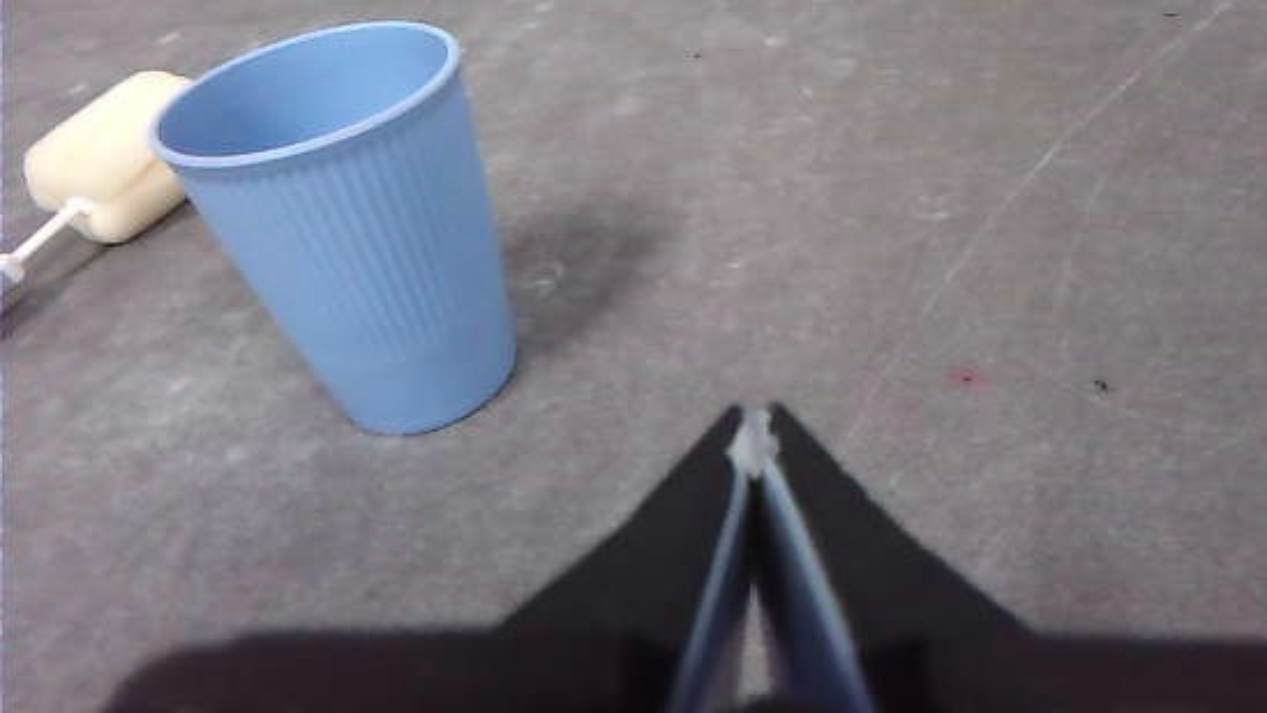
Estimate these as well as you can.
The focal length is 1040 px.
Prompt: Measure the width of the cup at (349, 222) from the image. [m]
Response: About 0.074 m.

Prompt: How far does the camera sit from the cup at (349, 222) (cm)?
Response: About 26.7 cm.

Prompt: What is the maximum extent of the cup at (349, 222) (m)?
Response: About 0.123 m.

